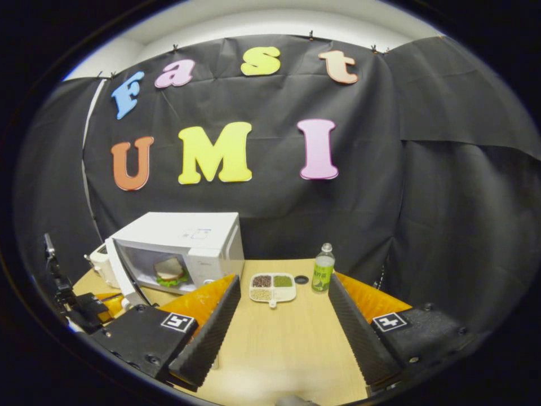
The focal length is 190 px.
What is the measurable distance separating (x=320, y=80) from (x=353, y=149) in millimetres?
426

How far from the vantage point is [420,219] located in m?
0.59

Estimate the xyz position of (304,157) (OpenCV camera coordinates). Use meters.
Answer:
(0.146, -0.227, 0.752)

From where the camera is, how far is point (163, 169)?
2.521 ft

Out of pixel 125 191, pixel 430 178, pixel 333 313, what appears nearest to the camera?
pixel 333 313

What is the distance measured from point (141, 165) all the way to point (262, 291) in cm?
86.3

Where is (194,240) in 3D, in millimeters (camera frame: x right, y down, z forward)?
(-204, 112, 447)

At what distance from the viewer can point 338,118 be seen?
69.2 centimetres

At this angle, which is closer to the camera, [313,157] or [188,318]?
[188,318]

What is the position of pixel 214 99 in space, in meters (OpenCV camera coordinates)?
(-0.272, -0.560, 0.705)

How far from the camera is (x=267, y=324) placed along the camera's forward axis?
0.40 metres

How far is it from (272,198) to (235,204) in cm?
17.0

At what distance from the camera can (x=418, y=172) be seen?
1.967 ft

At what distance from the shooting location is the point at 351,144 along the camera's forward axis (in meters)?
0.72

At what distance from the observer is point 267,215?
814 mm

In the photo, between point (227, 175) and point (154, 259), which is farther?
point (227, 175)

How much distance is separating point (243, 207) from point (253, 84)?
0.68 metres

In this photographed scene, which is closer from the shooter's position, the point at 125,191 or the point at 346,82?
the point at 346,82

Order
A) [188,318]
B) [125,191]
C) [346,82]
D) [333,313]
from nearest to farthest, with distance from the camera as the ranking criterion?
[188,318] → [333,313] → [346,82] → [125,191]

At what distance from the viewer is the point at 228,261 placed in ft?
1.54

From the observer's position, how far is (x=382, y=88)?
62.7 cm

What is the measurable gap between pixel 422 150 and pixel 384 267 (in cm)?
75.0

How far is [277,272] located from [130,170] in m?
0.92
